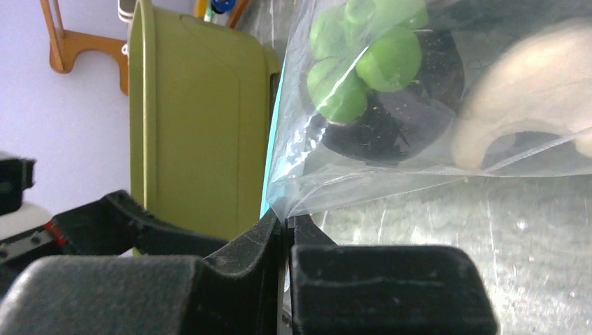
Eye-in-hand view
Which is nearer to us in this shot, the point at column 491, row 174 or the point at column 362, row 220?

I'd say the point at column 491, row 174.

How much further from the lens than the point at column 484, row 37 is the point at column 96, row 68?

That's about 58.4 cm.

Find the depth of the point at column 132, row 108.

The point at column 132, row 108 sits about 53.3 cm away.

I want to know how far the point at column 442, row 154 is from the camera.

Looks like 19.2 cm.

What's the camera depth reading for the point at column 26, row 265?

19.4 cm, roughly.

